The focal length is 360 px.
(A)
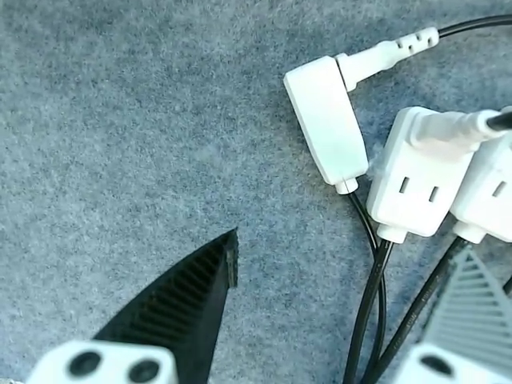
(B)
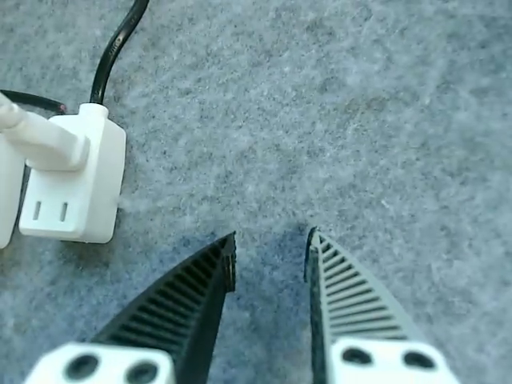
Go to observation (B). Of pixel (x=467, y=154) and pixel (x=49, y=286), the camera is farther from pixel (x=49, y=286).
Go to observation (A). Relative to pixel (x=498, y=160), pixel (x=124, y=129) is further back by fifty-eight millimetres.
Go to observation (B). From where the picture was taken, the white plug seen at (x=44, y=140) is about one hundred fifty-two millimetres away.
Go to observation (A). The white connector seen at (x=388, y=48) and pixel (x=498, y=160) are sixty-four millimetres apart.
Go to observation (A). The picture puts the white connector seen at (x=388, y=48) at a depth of one hundred fifty-three millimetres.
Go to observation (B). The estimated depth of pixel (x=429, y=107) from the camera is one hundred fifty-six millimetres.
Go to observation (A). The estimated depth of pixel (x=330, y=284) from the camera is one hundred ninety-six millimetres.
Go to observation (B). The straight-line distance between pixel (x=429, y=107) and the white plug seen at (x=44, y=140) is one hundred sixty-four millimetres.
